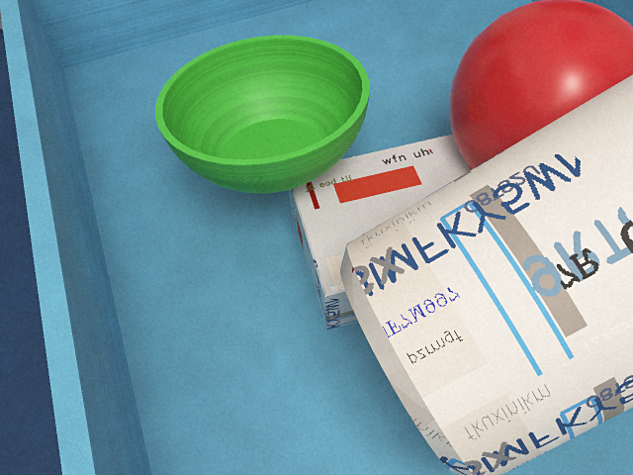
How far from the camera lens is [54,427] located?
0.249 metres

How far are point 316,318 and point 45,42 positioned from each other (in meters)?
0.212

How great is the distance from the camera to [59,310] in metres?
0.192

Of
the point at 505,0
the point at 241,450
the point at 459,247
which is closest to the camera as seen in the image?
the point at 459,247

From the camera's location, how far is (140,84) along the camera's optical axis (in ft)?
1.187

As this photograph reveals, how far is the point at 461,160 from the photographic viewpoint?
0.277m

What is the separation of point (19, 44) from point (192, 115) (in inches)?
3.13

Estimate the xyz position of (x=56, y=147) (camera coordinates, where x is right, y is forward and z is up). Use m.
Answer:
(-0.110, 0.265, 0.038)

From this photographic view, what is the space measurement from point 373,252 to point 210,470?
11.1 centimetres

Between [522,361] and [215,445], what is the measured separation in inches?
5.10

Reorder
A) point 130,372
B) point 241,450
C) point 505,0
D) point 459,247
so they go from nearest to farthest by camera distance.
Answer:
point 459,247 → point 241,450 → point 130,372 → point 505,0

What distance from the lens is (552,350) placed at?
0.518 ft

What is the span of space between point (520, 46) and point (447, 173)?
2.49 inches

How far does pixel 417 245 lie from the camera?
0.175 meters

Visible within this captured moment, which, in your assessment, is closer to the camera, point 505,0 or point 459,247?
point 459,247

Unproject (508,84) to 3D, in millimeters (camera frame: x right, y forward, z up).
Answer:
(71, 231, 56)

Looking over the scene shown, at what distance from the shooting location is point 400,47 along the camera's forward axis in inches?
14.56

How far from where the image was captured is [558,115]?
22.3 cm

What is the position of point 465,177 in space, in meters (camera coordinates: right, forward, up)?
(0.045, 0.191, 0.018)

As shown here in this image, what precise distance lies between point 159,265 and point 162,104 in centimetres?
7.4

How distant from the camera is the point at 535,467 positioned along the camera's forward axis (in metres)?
0.228

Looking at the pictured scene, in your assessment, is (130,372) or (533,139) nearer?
(533,139)

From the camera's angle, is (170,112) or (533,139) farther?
(170,112)
